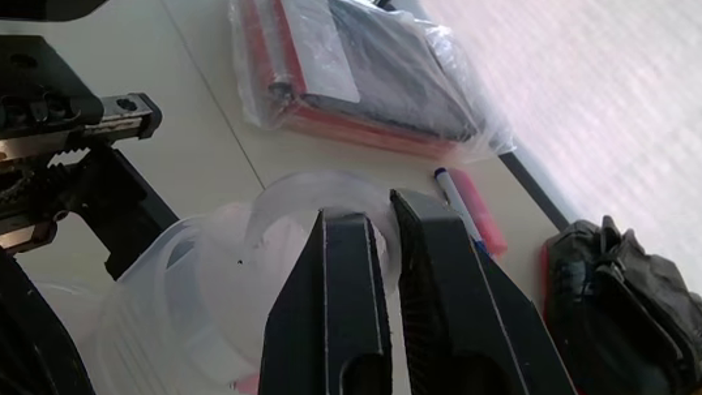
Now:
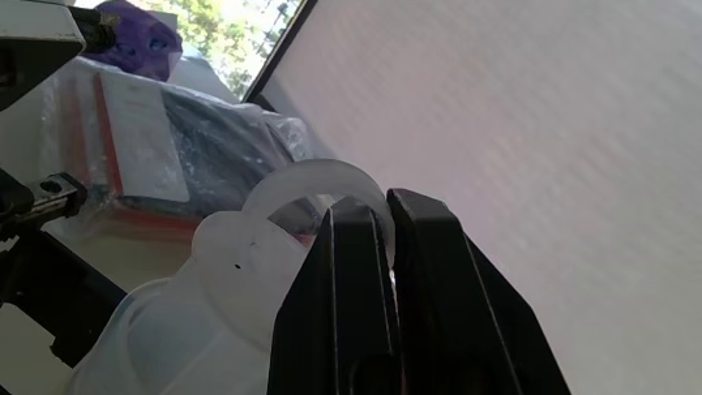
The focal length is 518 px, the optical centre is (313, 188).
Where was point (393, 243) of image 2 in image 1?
on the gripper
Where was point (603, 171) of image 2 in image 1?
out of view
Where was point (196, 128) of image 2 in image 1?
[359, 33]
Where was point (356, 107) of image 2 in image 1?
[493, 18]
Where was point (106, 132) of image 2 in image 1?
[286, 34]
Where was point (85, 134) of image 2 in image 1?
[266, 36]
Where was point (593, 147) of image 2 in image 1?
out of view
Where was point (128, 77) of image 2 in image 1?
out of view
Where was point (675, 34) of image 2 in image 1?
out of view
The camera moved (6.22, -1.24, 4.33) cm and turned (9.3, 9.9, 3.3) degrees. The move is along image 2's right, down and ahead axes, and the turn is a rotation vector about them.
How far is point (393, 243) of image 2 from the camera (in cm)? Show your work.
Match in image 1: it moves with the camera, so can't triangulate
Depth ≈ 8.6 cm
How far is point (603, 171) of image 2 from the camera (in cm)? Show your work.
Match in image 1: out of view, so can't triangulate
Depth ≈ 68.2 cm
